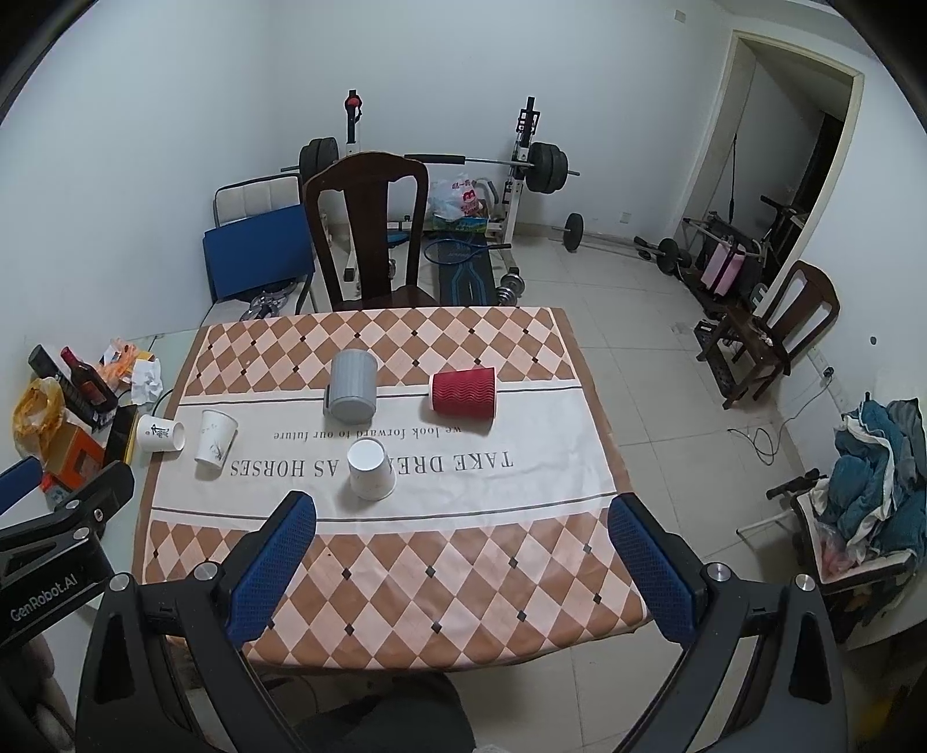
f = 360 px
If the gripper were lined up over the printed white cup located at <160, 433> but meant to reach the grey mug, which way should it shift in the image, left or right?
right
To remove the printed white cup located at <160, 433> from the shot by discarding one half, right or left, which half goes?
left
